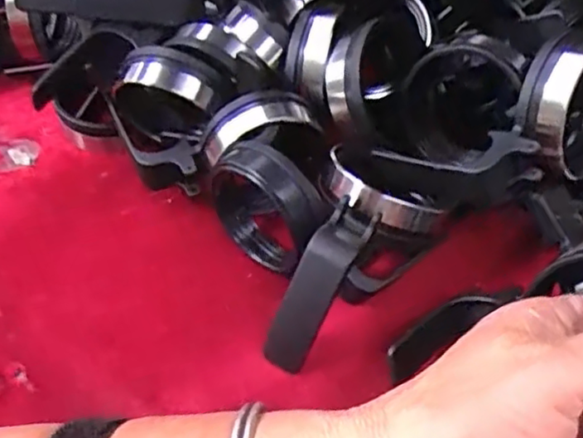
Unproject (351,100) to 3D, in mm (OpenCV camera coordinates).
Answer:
(33, -65, 363)

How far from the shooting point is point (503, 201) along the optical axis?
0.331 m

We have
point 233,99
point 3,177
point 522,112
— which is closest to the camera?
point 522,112

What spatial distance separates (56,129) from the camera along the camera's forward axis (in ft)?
1.414

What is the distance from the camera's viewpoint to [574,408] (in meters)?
0.173

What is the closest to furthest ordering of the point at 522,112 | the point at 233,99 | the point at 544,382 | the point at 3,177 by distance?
1. the point at 544,382
2. the point at 522,112
3. the point at 233,99
4. the point at 3,177

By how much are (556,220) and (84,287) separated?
0.828 ft

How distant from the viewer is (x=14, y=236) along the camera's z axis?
1.198 ft

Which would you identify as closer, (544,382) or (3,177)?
(544,382)

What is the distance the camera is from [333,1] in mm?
370

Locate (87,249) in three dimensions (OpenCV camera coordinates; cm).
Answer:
(-11.5, 1.7, 36.2)

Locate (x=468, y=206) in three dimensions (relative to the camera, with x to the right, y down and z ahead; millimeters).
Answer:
(91, -6, 332)

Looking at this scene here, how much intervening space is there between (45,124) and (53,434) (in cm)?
27.0

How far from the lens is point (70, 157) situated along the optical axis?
414 millimetres

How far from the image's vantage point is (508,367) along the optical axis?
0.177m

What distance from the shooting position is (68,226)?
14.68 inches

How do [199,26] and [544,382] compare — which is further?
[199,26]

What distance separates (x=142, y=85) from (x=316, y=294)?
0.515 ft

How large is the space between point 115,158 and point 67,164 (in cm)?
3.1

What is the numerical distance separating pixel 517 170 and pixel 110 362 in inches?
8.91

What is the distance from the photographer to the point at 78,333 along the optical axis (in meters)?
0.328

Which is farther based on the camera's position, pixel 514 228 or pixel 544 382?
pixel 514 228

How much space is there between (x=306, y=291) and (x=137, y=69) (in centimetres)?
16.1
